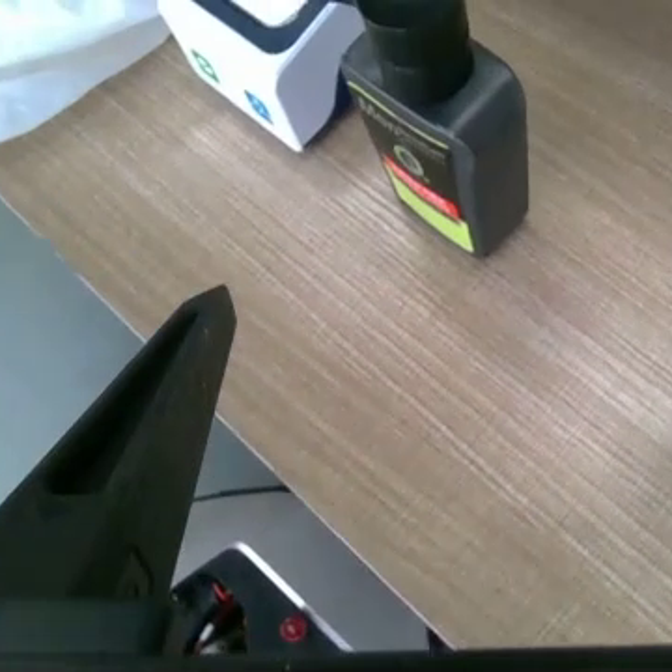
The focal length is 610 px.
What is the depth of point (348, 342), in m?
0.295
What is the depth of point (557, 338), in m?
0.278
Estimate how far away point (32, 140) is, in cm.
36.9
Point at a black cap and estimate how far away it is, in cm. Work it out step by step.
Location: (417, 73)
Edges: (377, 54), (470, 41)
Size in pixels = √((470 - 377)² + (54 - 41)²) = 94 px
Actual size ≈ 2.9 cm
Distance from the camera = focal length × actual size / size in pixels = 610 × 2.9 / 94 = 18.8 cm
